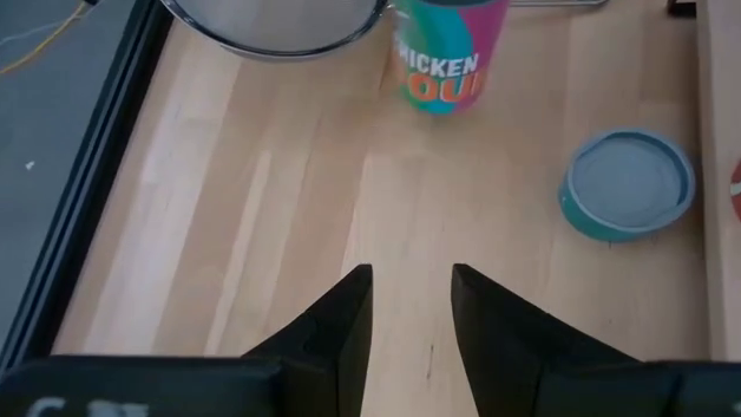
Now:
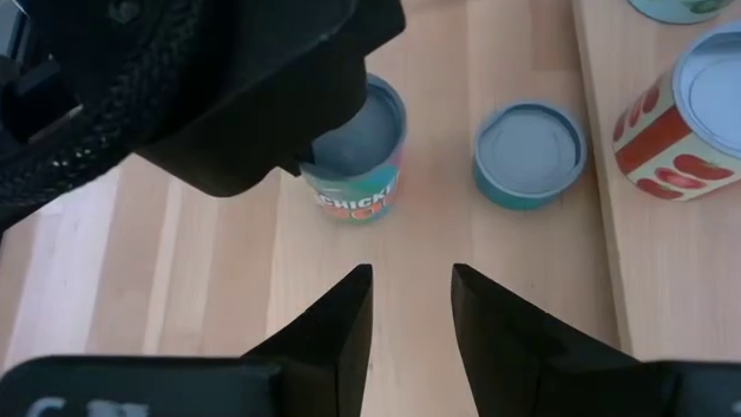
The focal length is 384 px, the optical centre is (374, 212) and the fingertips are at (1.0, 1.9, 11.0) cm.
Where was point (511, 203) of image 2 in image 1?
[595, 232]
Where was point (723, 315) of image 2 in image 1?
out of view
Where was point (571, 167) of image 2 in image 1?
[674, 205]
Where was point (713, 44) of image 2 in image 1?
out of view
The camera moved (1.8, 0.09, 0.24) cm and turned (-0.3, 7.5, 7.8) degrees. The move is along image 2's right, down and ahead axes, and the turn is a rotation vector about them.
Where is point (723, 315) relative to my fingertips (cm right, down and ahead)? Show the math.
In image 1: out of view, so can't triangulate
Depth by eye: about 18.1 cm
Right of the camera: about 16.7 cm
Down from the camera: about 5.0 cm
From the fingertips = (right, down, depth) - fingertips = (16.7, 5.0, 18.1) - (1.0, 1.9, 11.0) = (15.7, 3.1, 7.1) cm
Would the fingertips close on that exact spot? no
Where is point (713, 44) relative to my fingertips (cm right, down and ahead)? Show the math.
In image 1: out of view, so can't triangulate
Depth by eye: about 16.1 cm
Right of the camera: about 14.4 cm
Down from the camera: about -7.1 cm
From the fingertips = (right, down, depth) - fingertips = (14.4, -7.1, 16.1) - (1.0, 1.9, 11.0) = (13.4, -9.0, 5.1) cm
Would the fingertips close on that exact spot? no
